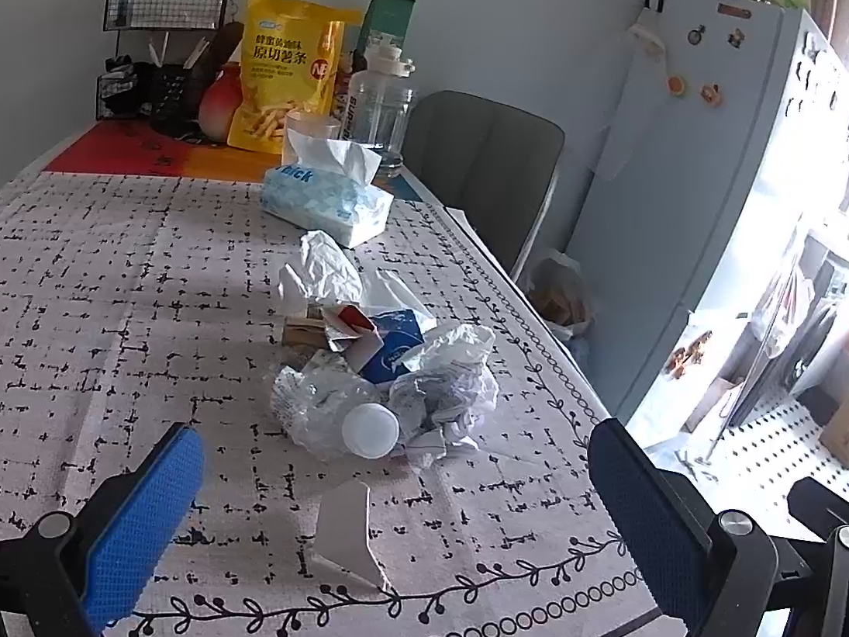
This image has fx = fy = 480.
Would panning the wrist camera slightly left bring the yellow snack bag near x=292, y=41 nearer the image centre? yes
For a grab at the centre of this view, which way should the robot correct to get the yellow snack bag near x=292, y=41, left or right? left
